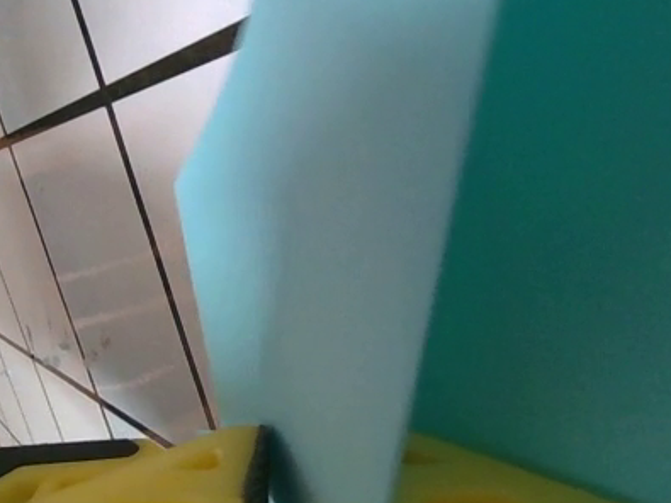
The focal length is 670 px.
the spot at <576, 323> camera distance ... 72 millimetres.
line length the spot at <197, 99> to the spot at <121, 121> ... 37 millimetres.
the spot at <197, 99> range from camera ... 115 millimetres.
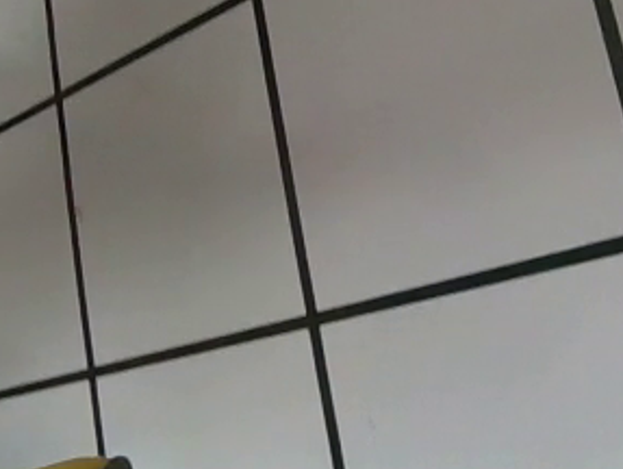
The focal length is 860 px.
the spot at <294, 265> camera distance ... 245 millimetres.
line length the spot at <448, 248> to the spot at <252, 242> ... 66 millimetres.
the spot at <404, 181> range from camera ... 222 millimetres.
